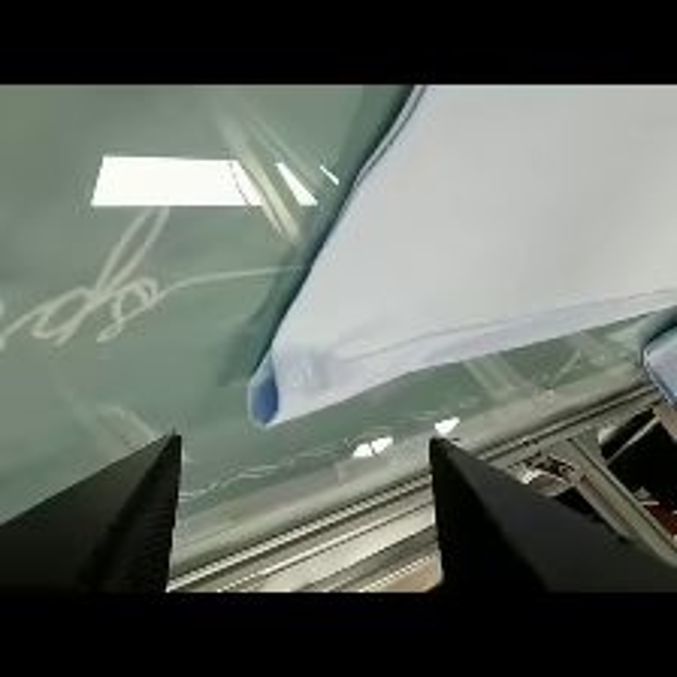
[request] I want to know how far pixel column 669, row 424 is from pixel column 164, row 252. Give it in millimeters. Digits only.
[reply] 598
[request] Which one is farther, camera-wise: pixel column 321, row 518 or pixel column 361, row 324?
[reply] pixel column 321, row 518
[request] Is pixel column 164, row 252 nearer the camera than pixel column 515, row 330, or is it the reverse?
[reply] pixel column 164, row 252
